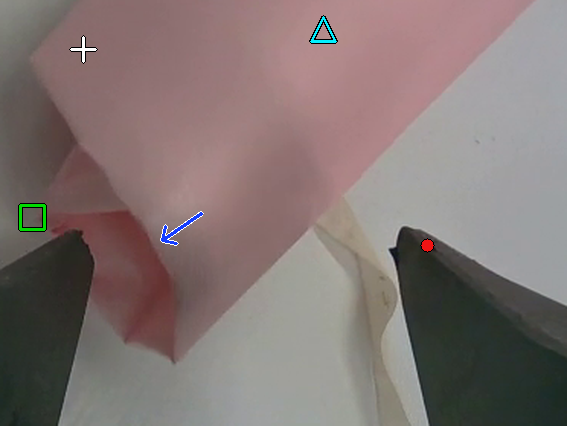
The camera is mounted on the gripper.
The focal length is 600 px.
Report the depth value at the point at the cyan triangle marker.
about 165 mm

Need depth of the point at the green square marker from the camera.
about 170 mm

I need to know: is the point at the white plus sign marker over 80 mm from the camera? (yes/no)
yes

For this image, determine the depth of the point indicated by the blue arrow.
about 150 mm

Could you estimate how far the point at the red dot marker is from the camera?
about 133 mm

